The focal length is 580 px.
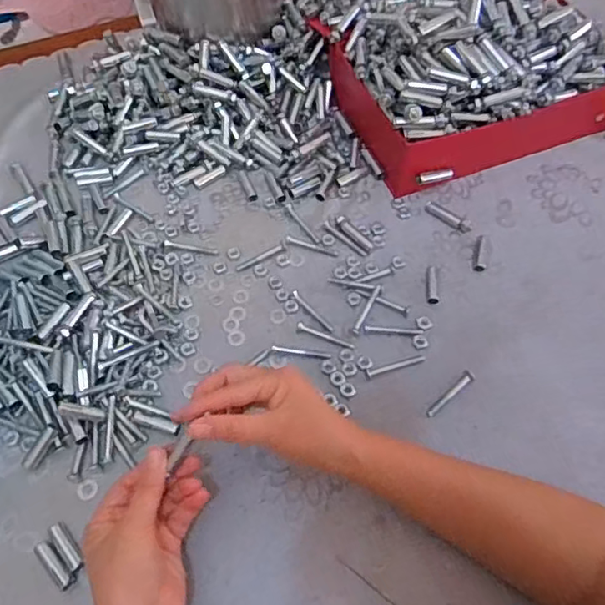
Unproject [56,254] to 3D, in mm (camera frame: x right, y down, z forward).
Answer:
(-246, -48, 581)

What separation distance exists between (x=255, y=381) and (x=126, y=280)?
0.210 m

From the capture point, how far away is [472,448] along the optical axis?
0.489m

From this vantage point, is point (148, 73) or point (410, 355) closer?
point (410, 355)

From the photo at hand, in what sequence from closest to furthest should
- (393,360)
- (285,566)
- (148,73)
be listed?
1. (285,566)
2. (393,360)
3. (148,73)

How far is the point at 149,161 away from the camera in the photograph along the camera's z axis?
65.3 centimetres

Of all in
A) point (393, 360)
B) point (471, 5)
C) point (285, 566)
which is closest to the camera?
point (285, 566)

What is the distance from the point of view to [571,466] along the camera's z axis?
477 mm

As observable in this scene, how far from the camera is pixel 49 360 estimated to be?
51.5cm

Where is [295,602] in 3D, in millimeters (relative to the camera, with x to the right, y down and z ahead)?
(-5, 222, 427)

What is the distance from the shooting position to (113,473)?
0.478m

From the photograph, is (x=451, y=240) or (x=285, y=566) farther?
(x=451, y=240)

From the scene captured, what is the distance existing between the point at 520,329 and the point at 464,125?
21.8 cm

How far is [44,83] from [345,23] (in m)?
0.383

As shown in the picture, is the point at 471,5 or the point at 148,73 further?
the point at 148,73

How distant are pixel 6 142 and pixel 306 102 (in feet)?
1.161

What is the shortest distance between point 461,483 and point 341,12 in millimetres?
548

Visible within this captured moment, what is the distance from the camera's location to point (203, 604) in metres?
0.425

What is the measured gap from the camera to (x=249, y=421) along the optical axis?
40.5 centimetres

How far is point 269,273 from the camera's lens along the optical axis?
581 mm

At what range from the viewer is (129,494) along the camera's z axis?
40.7 centimetres

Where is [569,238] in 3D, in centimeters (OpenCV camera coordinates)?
(28.2, -6.8, 60.7)

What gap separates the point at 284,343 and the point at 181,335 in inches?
3.78
